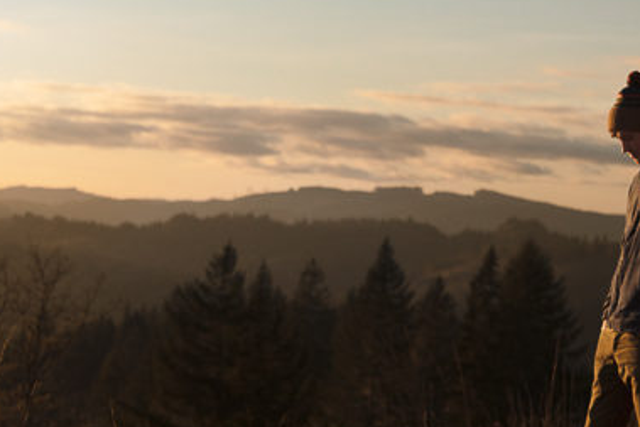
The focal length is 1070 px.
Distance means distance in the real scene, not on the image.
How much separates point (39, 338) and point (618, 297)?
86.9ft

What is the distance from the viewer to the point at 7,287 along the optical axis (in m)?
30.2

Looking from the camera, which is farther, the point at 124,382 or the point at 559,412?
the point at 124,382

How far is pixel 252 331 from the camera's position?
35.9 metres

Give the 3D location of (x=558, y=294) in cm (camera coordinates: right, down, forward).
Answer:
(1203, 408, 5408)

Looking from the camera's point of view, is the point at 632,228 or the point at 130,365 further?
the point at 130,365

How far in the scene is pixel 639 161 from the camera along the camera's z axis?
218 inches

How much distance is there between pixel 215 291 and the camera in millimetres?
38713

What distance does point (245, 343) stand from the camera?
1359 inches

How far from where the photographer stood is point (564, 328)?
52.1 metres

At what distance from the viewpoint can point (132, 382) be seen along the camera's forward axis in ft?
158

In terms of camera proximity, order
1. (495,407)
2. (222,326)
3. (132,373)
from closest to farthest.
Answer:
(222,326)
(495,407)
(132,373)

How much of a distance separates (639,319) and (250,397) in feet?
94.3

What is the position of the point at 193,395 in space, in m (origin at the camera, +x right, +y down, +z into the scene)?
(-4.08, 5.87, 34.84)

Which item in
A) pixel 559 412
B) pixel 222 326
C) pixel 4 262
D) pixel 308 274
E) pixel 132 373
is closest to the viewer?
pixel 559 412

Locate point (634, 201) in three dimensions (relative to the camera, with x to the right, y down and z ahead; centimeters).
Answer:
(165, -6, 561)

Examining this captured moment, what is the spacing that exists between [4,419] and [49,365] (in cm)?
179

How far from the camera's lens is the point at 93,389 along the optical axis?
204 ft

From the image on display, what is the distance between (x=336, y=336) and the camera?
69828mm

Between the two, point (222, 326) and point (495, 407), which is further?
point (495, 407)

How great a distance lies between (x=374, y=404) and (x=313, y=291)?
34.8m

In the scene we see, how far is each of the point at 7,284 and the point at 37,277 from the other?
1.04 metres

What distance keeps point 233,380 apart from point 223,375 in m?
0.43
